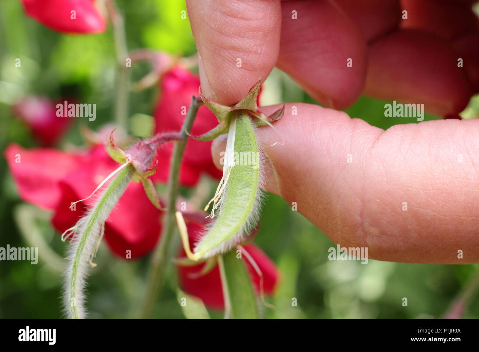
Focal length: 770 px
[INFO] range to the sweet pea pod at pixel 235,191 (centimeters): 14.2
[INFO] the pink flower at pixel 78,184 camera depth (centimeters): 17.9
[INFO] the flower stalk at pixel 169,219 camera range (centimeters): 17.3
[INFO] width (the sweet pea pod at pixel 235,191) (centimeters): 0.8
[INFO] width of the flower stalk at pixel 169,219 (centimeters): 0.2
